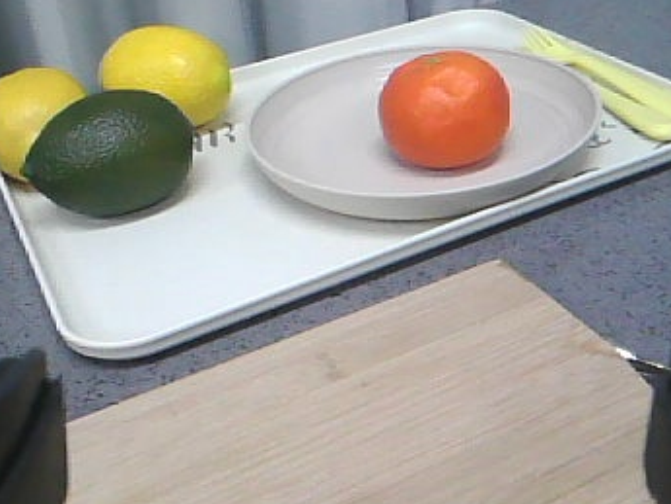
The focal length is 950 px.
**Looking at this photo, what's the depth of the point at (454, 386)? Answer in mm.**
Its depth is about 356 mm.

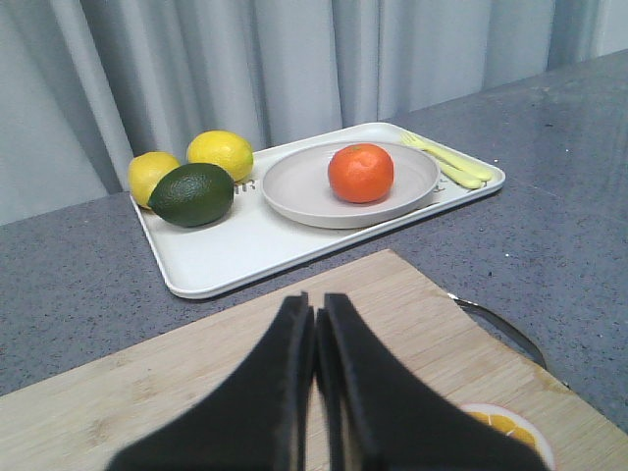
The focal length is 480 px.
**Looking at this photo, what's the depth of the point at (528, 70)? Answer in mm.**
Its depth is about 930 mm.

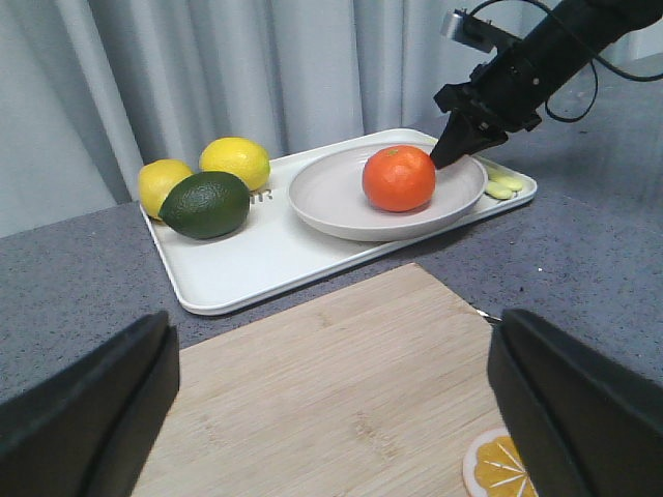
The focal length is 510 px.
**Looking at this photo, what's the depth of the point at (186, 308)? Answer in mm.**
Its depth is about 399 mm.

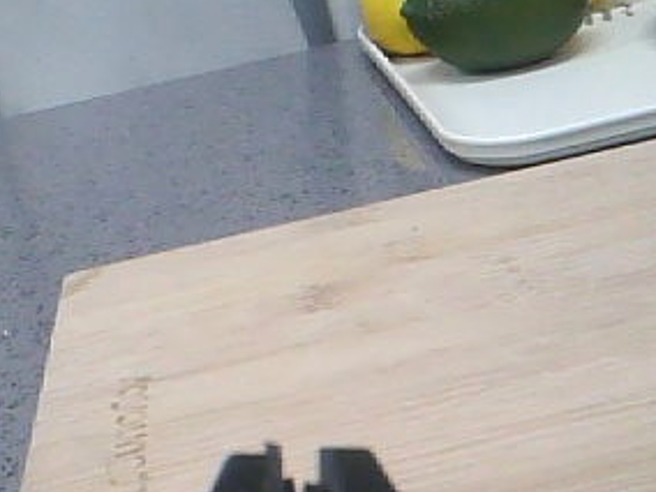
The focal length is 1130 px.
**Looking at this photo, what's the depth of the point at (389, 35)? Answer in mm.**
Its depth is about 585 mm.

